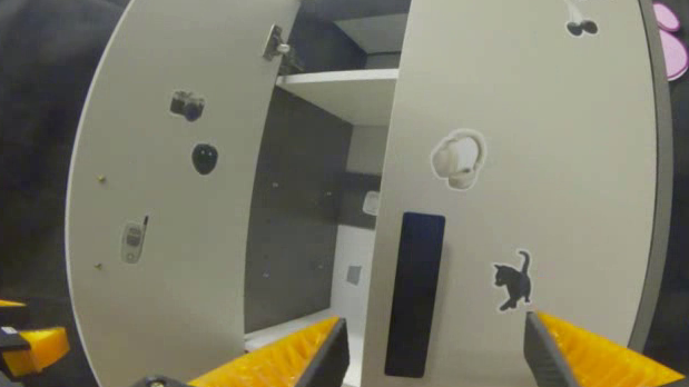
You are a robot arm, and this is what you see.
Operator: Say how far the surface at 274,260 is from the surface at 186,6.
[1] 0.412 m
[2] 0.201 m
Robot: 1
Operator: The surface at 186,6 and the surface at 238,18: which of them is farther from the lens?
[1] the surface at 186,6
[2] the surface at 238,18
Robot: 2
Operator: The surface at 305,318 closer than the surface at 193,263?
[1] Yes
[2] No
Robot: 2
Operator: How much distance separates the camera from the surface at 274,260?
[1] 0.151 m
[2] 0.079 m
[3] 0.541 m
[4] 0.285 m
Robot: 3
